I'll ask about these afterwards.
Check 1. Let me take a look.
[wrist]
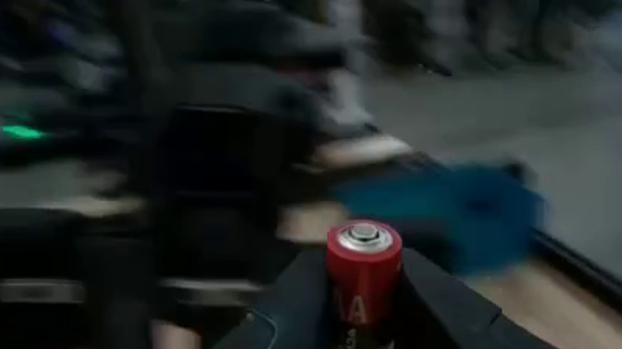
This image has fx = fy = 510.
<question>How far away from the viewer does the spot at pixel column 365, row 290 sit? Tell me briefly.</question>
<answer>Around 9.0 centimeters.</answer>
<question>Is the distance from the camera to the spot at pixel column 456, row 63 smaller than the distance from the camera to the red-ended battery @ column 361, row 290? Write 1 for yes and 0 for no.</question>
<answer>0</answer>
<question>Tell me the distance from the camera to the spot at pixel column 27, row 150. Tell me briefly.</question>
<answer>Somewhere near 85.4 centimeters.</answer>
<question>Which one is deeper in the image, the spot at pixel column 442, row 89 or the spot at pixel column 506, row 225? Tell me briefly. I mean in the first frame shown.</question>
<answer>The spot at pixel column 442, row 89.</answer>
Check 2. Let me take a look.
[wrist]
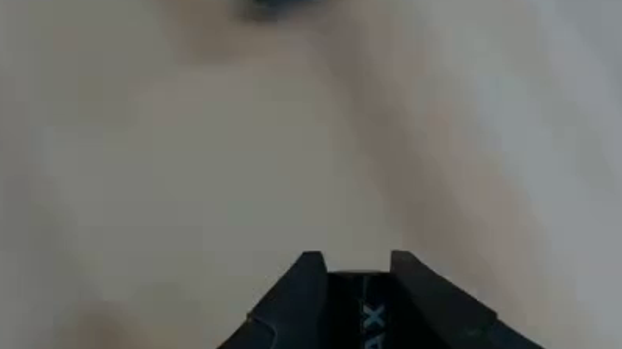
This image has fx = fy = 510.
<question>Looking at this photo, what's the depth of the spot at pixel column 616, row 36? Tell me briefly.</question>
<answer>Depth: 26.0 centimeters.</answer>
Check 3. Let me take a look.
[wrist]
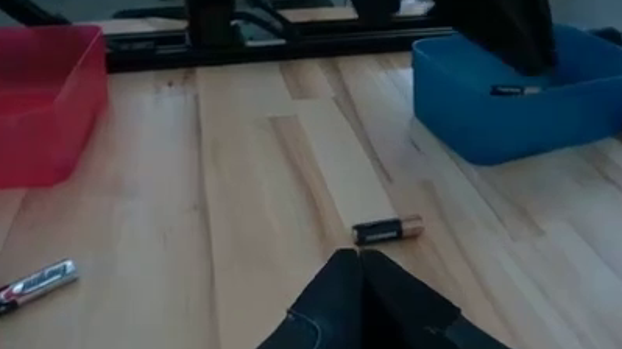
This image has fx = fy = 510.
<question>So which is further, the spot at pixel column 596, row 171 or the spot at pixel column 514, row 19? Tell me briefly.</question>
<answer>The spot at pixel column 596, row 171 is more distant.</answer>
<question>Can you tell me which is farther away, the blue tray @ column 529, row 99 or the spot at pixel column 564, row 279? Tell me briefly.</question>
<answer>I'd go with the blue tray @ column 529, row 99.</answer>
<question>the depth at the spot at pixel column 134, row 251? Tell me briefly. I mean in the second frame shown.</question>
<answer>It's roughly 17.7 centimeters from the lens.</answer>
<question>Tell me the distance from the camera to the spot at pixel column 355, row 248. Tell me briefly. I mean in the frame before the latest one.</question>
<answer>Roughly 19.9 centimeters from the viewpoint.</answer>
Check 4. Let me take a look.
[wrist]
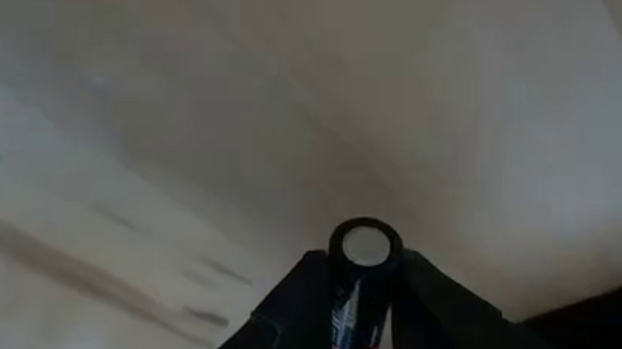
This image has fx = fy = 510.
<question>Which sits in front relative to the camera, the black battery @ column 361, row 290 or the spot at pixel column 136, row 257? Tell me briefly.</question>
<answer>The black battery @ column 361, row 290, it seems.</answer>
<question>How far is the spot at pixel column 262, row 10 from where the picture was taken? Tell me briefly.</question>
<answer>I'd estimate 8.9 centimeters.</answer>
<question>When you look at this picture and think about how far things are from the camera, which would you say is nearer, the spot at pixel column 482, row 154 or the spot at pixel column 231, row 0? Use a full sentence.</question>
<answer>The nearer one is the spot at pixel column 231, row 0.</answer>
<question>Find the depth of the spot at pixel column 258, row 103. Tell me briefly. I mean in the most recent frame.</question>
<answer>Roughly 10.3 centimeters.</answer>
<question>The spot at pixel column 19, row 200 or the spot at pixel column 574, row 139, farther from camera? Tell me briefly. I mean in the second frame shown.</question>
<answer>The spot at pixel column 574, row 139 is farther.</answer>
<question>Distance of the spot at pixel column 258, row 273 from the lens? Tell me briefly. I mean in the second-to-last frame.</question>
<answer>It's 32.2 centimeters away.</answer>
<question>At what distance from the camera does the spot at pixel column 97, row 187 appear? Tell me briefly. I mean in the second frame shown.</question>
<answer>I'd estimate 17.9 centimeters.</answer>
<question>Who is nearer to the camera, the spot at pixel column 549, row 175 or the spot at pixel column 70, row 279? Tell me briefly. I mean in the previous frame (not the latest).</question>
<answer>The spot at pixel column 70, row 279.</answer>
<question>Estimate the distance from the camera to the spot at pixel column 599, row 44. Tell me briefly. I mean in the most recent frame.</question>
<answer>Depth: 9.2 centimeters.</answer>
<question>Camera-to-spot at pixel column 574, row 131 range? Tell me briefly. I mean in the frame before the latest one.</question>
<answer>The depth is 44.8 centimeters.</answer>
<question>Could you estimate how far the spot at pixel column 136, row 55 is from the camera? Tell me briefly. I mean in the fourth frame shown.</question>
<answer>Estimated at 9.6 centimeters.</answer>
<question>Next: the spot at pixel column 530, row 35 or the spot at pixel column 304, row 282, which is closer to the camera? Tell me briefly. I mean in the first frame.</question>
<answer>That would be the spot at pixel column 304, row 282.</answer>
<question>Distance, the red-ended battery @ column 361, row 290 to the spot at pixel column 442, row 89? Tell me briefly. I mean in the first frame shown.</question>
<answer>It comes to 436.7 centimeters.</answer>
